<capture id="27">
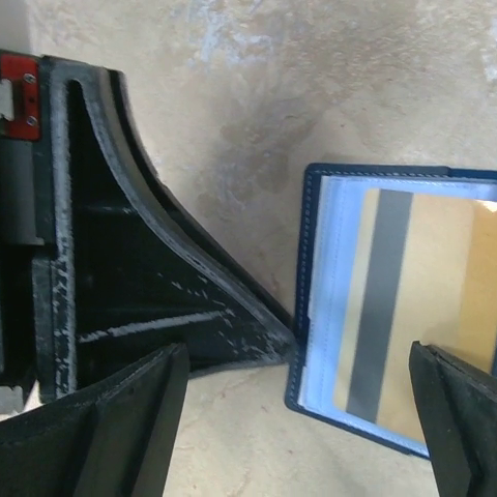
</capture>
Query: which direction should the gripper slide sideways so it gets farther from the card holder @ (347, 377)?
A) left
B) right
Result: A)
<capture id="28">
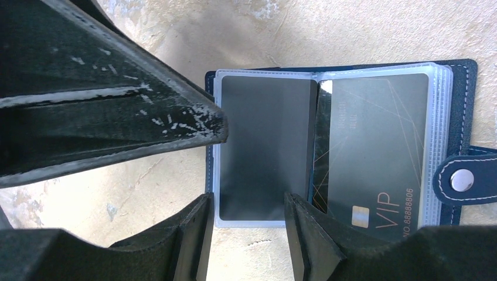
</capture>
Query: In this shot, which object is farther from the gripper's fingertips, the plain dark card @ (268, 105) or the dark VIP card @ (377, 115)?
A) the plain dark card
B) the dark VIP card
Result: B)
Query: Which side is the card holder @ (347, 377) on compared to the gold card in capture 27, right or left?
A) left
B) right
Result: A)
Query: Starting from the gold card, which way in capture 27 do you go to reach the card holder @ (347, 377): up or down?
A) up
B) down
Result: B)
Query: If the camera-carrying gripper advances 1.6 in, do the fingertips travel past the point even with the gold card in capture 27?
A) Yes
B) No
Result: A)
